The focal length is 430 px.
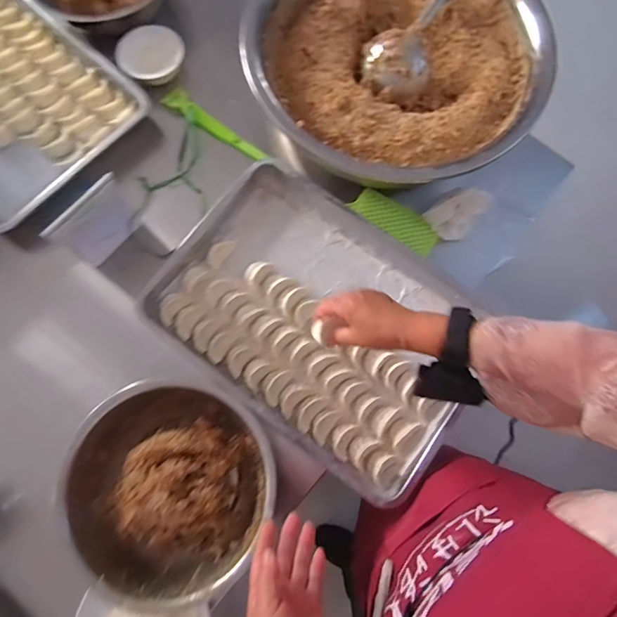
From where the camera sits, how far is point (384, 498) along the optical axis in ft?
1.987

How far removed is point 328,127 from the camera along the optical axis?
0.660 metres

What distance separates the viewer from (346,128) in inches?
25.80

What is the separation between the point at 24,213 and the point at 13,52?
0.330 m

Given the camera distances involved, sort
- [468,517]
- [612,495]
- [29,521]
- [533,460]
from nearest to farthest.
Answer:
[612,495], [468,517], [29,521], [533,460]

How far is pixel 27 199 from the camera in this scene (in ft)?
2.363

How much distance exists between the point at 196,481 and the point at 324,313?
0.291 metres

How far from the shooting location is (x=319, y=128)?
0.662 meters

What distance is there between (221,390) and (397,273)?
0.343 m

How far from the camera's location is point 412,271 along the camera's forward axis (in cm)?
70.2

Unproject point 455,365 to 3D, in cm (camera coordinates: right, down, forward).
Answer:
(15.3, 5.9, 44.2)

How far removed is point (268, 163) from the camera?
0.698 meters

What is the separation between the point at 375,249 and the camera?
715 mm

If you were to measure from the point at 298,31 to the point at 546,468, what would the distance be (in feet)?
3.625

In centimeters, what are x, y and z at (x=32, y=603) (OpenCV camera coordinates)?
(-41.6, 44.5, 64.3)

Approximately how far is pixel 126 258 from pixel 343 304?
0.498 metres

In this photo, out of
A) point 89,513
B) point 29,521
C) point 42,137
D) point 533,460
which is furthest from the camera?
point 533,460

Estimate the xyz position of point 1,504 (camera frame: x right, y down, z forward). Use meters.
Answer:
(-0.456, 0.290, 0.633)

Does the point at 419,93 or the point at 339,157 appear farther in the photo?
the point at 419,93

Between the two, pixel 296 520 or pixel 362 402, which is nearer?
pixel 296 520

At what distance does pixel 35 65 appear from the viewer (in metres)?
0.782

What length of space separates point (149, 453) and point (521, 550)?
46.2 cm

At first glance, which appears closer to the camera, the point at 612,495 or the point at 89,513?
the point at 612,495
